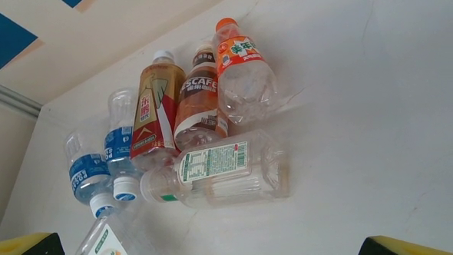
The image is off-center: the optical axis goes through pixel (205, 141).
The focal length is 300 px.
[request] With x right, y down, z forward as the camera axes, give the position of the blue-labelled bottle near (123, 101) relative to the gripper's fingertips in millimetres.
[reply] (-121, -92, 345)
